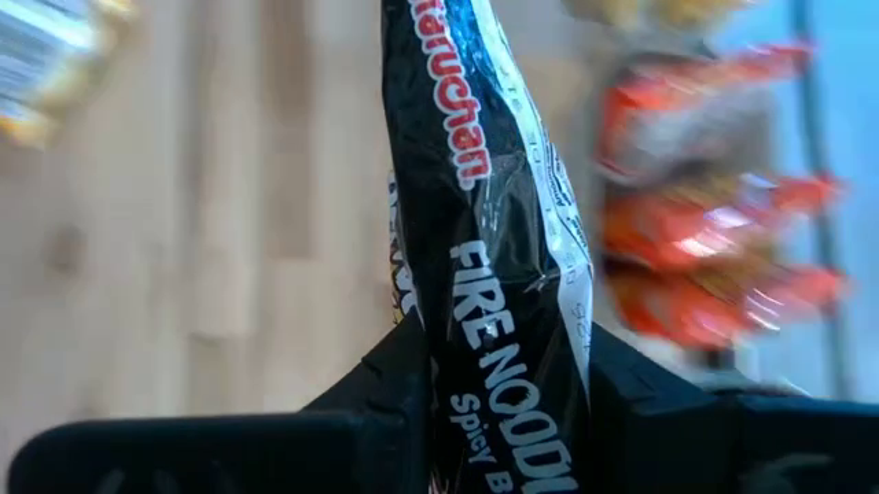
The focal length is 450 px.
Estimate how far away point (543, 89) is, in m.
0.364
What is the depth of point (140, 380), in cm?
28.1
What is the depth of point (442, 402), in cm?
7.7
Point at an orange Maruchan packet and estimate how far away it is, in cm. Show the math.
Position in the image: (679, 227)
Endpoints: (604, 244), (836, 193)
Apparent size = √((836 - 604)² + (244 - 193)²) = 238 px
Physical size ≈ 14.9 cm
Distance = focal length × physical size / apparent size = 450 × 14.9 / 238 = 28.2 cm
